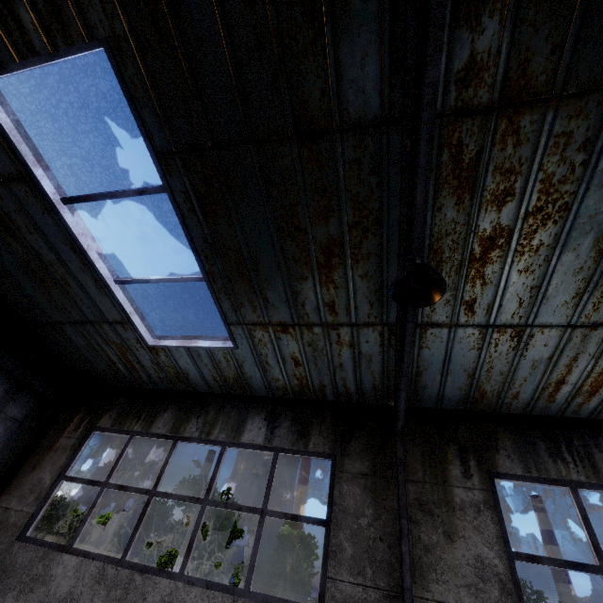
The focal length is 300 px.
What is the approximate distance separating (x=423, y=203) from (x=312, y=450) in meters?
4.87

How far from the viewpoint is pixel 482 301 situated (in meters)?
4.06

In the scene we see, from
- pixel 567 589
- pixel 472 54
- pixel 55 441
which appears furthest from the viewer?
pixel 567 589

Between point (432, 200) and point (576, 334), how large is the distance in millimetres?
2861

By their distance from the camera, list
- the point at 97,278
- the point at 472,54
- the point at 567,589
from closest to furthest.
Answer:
the point at 472,54 < the point at 97,278 < the point at 567,589

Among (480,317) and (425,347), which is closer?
(480,317)

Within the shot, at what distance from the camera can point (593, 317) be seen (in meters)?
3.91

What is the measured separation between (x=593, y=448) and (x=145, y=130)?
25.7 ft

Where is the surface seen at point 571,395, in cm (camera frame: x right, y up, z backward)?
(433, -150, -484)

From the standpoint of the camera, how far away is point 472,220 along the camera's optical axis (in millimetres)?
3432

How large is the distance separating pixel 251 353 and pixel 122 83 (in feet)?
14.0

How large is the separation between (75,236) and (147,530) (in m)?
23.8

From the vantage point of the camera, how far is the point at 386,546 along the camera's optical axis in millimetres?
4395

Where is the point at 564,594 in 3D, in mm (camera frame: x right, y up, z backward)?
(65126, -72582, -74562)

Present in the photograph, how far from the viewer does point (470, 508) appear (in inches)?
178

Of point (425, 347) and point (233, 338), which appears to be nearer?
point (425, 347)

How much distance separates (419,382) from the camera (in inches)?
210

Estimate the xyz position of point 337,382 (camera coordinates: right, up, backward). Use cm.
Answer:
(69, -154, -577)

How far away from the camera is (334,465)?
5.36 meters

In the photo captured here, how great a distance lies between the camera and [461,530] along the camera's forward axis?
14.3ft

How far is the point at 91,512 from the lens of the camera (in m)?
5.56

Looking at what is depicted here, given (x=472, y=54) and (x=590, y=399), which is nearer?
(x=472, y=54)

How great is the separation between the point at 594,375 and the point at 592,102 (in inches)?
152
